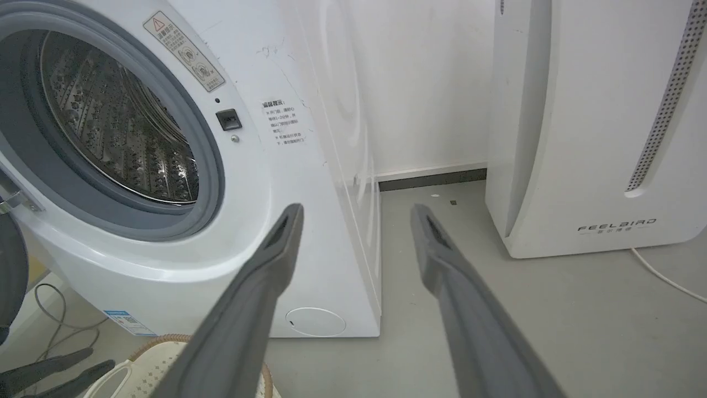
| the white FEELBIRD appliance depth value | 40 cm |
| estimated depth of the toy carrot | no toy carrot in view |
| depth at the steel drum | 50 cm |
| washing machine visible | yes |
